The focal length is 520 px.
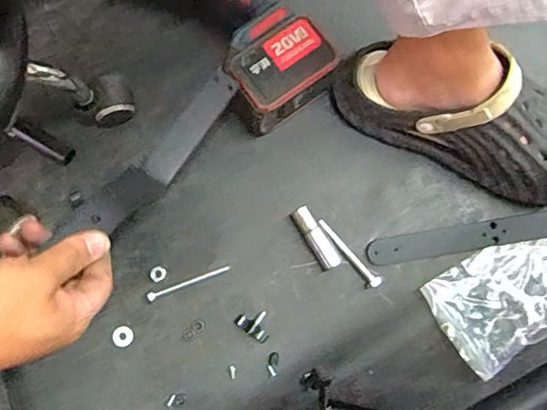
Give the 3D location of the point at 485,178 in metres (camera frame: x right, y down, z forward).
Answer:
(0.242, -0.030, 0.603)

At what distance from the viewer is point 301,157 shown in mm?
624

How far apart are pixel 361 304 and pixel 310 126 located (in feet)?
0.713

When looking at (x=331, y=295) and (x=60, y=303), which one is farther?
(x=331, y=295)

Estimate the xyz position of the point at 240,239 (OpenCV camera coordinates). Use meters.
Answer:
(-0.038, 0.040, 0.607)

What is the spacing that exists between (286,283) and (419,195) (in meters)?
0.190

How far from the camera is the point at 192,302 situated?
1.930 feet

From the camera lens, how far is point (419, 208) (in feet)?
2.047

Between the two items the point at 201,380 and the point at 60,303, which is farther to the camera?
the point at 201,380

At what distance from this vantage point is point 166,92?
654 mm

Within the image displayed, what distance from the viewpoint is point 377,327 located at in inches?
23.44

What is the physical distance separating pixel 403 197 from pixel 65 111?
0.409 metres

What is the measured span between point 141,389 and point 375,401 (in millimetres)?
257

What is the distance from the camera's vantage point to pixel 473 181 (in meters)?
0.618

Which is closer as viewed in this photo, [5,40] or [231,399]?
[5,40]

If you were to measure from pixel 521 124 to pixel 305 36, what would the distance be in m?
0.243

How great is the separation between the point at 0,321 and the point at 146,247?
301 mm

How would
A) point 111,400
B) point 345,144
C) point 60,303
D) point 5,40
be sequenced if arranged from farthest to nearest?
point 345,144, point 111,400, point 5,40, point 60,303

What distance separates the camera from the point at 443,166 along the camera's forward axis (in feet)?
2.051

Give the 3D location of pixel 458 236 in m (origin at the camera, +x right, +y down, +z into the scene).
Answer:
(0.216, 0.037, 0.617)

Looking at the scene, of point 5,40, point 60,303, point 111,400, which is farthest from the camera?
point 111,400

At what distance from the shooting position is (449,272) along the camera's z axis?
0.608 metres

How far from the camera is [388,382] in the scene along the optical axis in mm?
582
